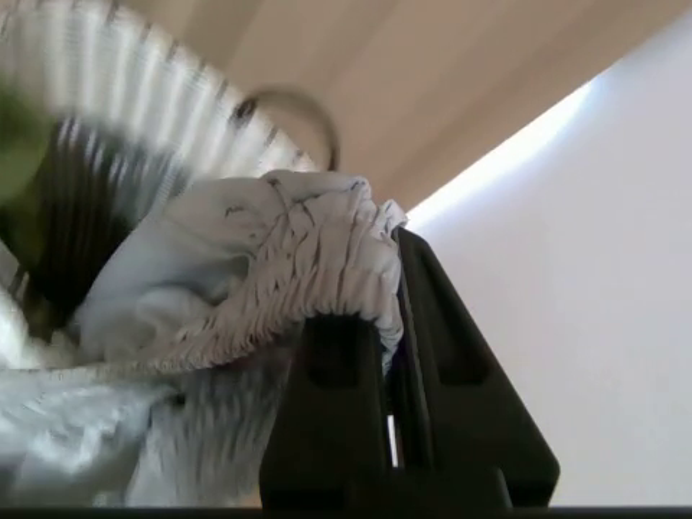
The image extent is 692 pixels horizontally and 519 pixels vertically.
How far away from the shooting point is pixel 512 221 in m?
0.845

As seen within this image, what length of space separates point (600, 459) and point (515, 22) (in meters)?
0.689

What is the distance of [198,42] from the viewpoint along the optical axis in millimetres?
723

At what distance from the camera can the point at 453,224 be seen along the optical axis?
937 millimetres

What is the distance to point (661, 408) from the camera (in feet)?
2.312

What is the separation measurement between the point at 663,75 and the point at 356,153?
51.1cm

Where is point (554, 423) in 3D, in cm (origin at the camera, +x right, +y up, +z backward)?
(34.9, -27.5, -78.3)

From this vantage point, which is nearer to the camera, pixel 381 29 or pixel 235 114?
pixel 235 114

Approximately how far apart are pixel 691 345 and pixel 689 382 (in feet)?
0.182

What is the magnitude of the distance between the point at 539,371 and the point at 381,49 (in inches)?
23.26

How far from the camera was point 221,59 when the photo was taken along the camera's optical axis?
75.4 centimetres

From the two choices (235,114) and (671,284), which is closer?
(235,114)

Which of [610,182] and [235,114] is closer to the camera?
[235,114]

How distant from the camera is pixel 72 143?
57.0 cm

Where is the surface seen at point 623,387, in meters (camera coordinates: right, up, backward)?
(0.436, -0.201, -0.734)

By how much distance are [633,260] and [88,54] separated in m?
0.788

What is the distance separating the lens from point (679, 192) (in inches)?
26.93

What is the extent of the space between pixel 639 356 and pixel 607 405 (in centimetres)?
9.5

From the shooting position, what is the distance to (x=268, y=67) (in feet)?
2.545

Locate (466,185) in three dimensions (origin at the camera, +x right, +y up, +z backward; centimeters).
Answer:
(23.1, 14.2, -90.6)

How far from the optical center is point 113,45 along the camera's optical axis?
49.1 centimetres
